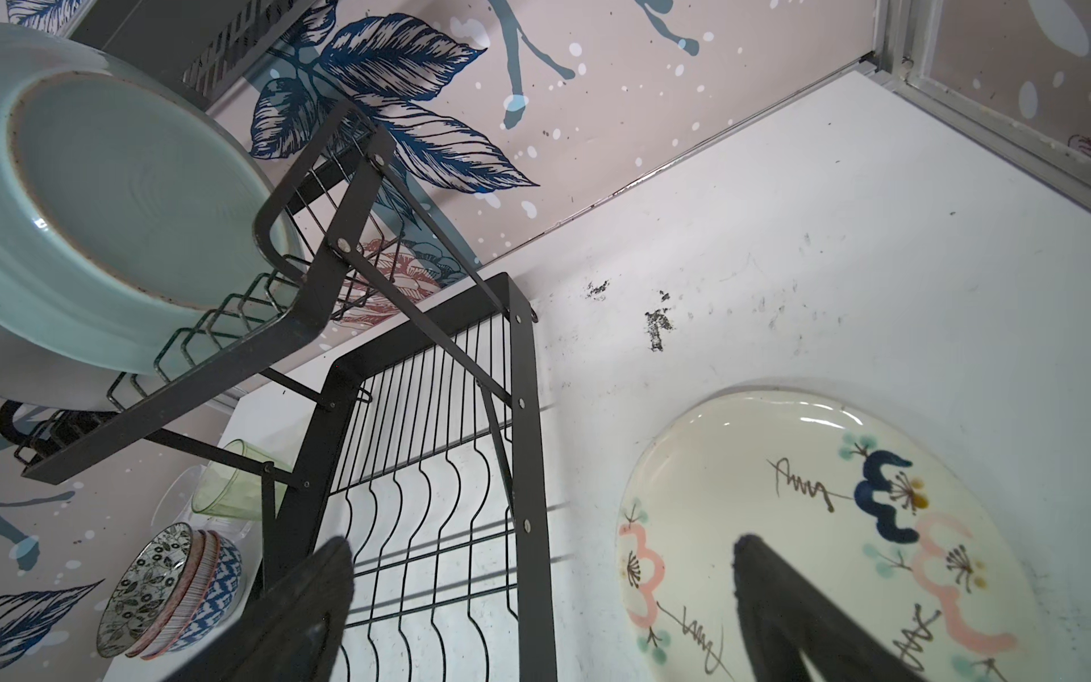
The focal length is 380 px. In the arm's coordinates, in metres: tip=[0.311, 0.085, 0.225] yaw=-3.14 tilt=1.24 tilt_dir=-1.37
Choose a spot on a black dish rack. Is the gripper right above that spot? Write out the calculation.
Black dish rack: at (460, 453)
Going straight down, the gripper lands at: (710, 632)
Gap right in the image ≈ -0.202 m
Gap up in the image ≈ 0.149 m
Image right, in the arm's axes = (cos(yaw), sin(yaw)) = (cos(-3.14), sin(-3.14)) = (-1.000, -0.002)
Image up, in the arm's axes = (-sin(yaw), cos(yaw)) = (0.002, -1.000)
Move = gap right × image right + gap up × image up = -0.202 × (-1.000, -0.002) + 0.149 × (0.002, -1.000) = (0.202, -0.149) m
New position = tip + move = (0.311, 0.085) + (0.202, -0.149) = (0.513, -0.064) m
Length of the move = √(0.202² + (-0.149)²) = 0.251 m
Lined up (within 0.02 m)? 0.251 ≥ 0.02, so no
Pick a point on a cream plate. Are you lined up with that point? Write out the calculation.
Cream plate: at (778, 465)
Going straight down, the gripper lands at: (710, 632)
Gap right in the image ≈ 0.068 m
Gap up in the image ≈ 0.081 m
Image right, in the arm's axes = (cos(yaw), sin(yaw)) = (cos(-3.14), sin(-3.14)) = (-1.000, -0.002)
Image up, in the arm's axes = (-sin(yaw), cos(yaw)) = (0.002, -1.000)
Move = gap right × image right + gap up × image up = 0.068 × (-1.000, -0.002) + 0.081 × (0.002, -1.000) = (-0.068, -0.081) m
New position = tip + move = (0.311, 0.085) + (-0.068, -0.081) = (0.243, 0.004) m
Length of the move = √((-0.068)² + (-0.081)²) = 0.106 m
Lined up (within 0.02 m)? 0.106 ≥ 0.02, so no
